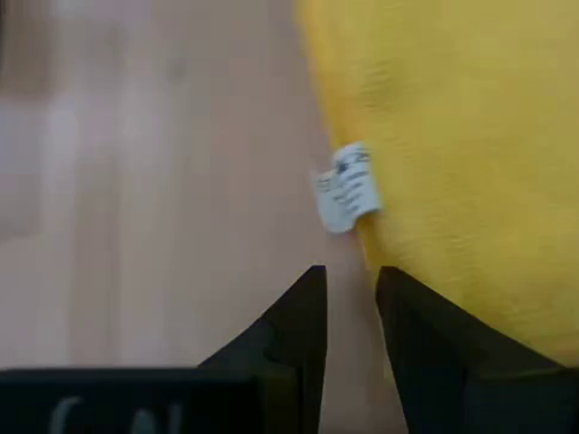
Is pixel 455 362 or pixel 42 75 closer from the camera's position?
pixel 455 362

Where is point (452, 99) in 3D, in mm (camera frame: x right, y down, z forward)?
(48, -35, 112)

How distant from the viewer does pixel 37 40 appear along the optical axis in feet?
0.661

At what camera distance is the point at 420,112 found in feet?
0.380

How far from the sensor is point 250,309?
0.128 meters

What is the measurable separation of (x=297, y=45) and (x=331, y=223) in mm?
62

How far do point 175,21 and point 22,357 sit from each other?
153mm

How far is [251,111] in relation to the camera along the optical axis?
0.453ft

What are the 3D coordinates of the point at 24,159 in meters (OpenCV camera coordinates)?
(-0.122, -0.027, 0.193)

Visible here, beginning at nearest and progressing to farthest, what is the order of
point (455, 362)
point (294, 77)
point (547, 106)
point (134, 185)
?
point (455, 362), point (547, 106), point (294, 77), point (134, 185)

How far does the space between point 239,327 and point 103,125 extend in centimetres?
10.5

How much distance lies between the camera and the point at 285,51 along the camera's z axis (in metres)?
0.135

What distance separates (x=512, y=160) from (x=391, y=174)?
0.111 feet

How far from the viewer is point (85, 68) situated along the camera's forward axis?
18.3cm

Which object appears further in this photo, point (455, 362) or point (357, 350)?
point (357, 350)

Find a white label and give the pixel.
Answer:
(349, 194)

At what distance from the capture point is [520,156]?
10.4 cm

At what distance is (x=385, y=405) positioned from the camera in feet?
0.344
